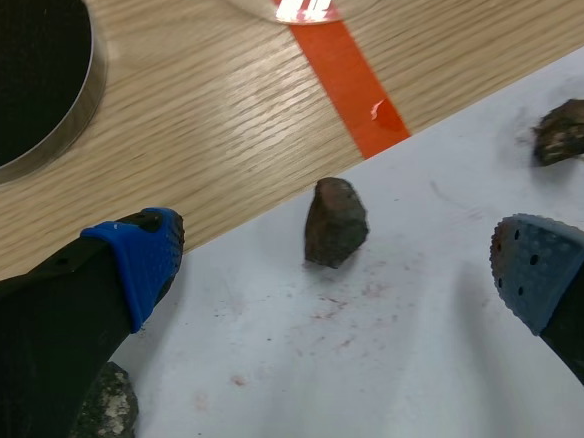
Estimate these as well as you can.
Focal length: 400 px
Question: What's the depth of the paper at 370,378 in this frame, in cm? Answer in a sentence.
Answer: The range from the camera to the paper at 370,378 is 12.7 centimetres.

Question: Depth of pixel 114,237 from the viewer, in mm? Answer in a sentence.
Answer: From the viewpoint of this photo, pixel 114,237 is 85 millimetres away.

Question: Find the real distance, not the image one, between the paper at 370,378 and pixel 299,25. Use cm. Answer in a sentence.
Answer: The paper at 370,378 and pixel 299,25 sit about 12.6 centimetres from each other.

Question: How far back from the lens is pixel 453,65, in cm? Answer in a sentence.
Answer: Pixel 453,65 lies at roughly 14.7 centimetres from the camera.

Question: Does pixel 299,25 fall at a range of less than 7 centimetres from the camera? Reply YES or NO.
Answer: NO

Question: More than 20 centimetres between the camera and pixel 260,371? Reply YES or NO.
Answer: NO

